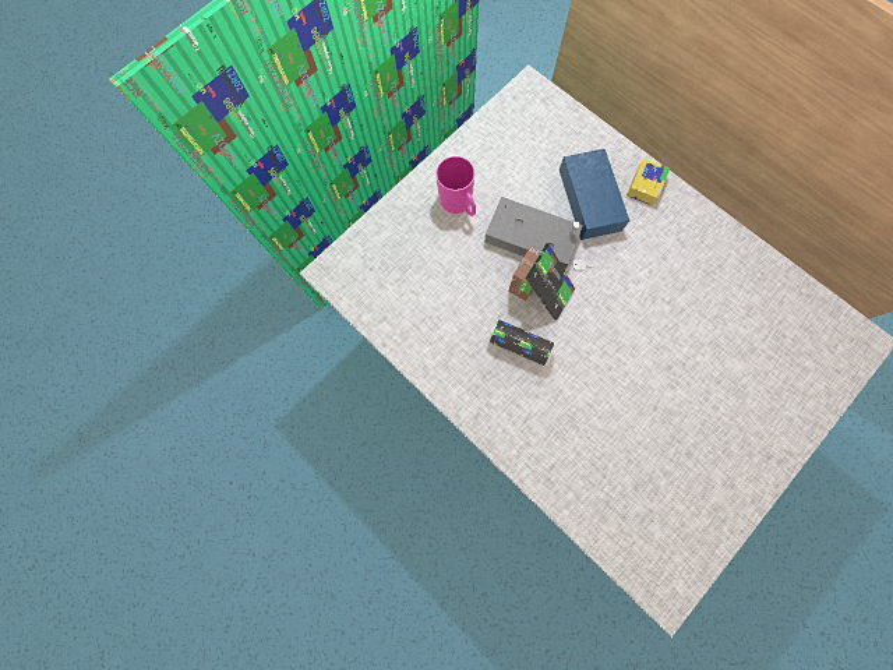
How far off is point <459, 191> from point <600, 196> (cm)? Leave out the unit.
31.6
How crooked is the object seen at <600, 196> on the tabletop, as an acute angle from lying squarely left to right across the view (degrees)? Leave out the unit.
78
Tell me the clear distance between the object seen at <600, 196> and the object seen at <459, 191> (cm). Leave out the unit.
21.5
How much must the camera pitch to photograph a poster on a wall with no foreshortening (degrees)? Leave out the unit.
75
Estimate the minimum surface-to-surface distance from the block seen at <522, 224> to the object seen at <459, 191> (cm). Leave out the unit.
3.8
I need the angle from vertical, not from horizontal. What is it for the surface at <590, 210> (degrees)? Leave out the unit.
90
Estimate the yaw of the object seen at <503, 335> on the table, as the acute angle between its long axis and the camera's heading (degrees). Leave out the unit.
61
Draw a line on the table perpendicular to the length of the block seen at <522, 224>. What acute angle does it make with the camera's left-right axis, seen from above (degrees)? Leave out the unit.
63
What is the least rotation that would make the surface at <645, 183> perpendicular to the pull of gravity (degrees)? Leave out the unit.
1
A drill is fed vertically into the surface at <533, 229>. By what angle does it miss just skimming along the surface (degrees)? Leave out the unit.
90
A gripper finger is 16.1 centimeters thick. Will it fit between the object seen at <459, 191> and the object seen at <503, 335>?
yes
